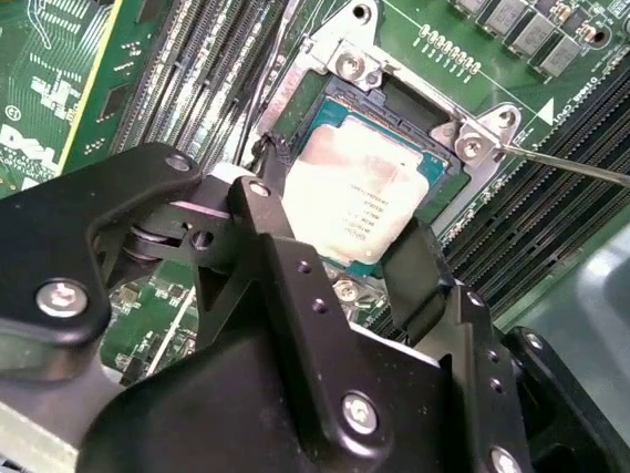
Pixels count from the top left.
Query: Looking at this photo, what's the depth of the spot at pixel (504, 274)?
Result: 6.6in
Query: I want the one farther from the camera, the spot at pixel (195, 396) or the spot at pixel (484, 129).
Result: The spot at pixel (484, 129)
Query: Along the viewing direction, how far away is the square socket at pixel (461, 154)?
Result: 5.6in
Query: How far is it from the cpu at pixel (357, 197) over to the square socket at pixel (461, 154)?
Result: 1.4in
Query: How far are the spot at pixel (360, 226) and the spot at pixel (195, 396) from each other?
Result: 3.8in
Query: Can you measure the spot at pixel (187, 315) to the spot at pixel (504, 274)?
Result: 5.2in
